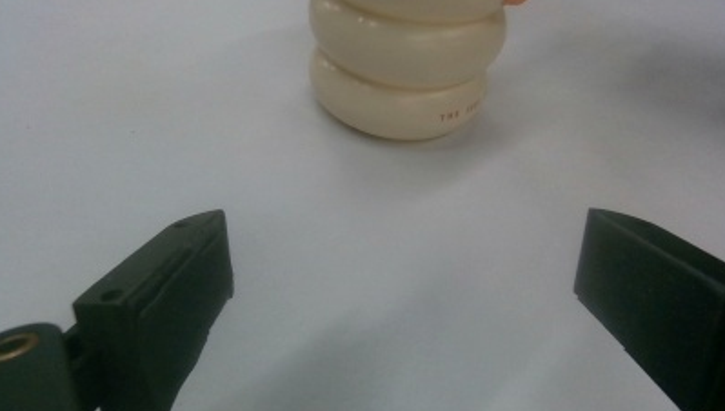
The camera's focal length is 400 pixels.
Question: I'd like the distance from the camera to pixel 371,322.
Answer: About 5.7 inches

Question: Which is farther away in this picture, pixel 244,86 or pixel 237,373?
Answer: Pixel 244,86

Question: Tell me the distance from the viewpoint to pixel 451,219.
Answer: About 7.2 inches

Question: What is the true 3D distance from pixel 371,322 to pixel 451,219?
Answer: About 2.6 inches

